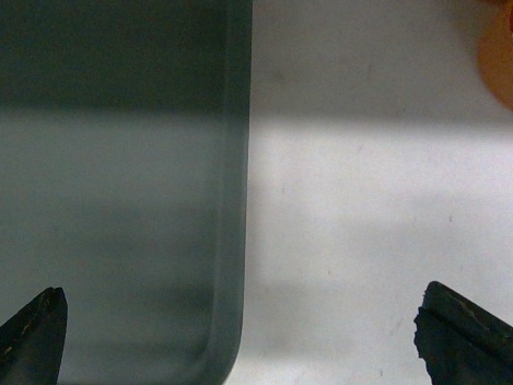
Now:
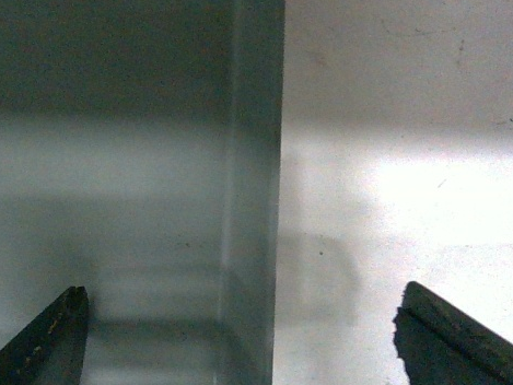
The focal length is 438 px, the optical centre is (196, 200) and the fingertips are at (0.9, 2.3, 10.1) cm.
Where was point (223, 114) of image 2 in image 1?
[218, 112]
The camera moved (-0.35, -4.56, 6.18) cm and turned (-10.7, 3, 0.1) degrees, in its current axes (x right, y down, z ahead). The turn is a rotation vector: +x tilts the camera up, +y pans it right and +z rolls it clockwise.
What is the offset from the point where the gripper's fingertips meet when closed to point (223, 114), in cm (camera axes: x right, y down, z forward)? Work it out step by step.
In image 1: (218, 112)
Lens distortion: small
Corrected for the turn = (218, 112) rotated by (10.7, -3, -0.1) degrees = (195, 23)
Parallax in y = 23 - 114 = -91 px
Pixels from centre = 23 - 200 = -177 px
Depth = (focal length × move down - pixels from centre × move ahead) / parallax = (438 × (-4.56) - (-177) × 6.18) / (-91) = (-1997.28 - (-1093.86)) / (-91) = -903.42 / (-91) = 9.9 cm
Right of the camera = (x - centre x) × depth / focal length = (223 - 196) × 9.9 / 438 = 0.6 cm
Down from the camera = (y - centre y) × depth / focal length = (114 - 200) × 9.9 / 438 = -1.9 cm
From the fingertips = (right, down, depth) - fingertips = (0.6, -1.9, 9.9) - (0.9, 2.3, 10.1) = (-0.3, -4.2, -0.2) cm
If I closed now, would that point be between the fingertips? no
